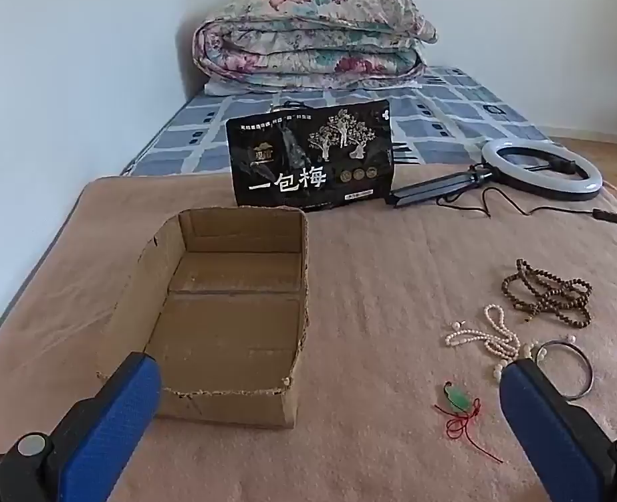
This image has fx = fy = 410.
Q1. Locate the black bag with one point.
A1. (312, 154)

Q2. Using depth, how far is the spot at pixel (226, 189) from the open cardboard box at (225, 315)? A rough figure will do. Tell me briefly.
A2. Estimated: 0.29 m.

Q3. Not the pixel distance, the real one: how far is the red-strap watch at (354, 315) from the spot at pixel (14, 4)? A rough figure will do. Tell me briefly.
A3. I don't see a red-strap watch.

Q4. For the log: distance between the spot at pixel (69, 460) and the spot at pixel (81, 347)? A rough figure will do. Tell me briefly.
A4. They're about 0.39 m apart.

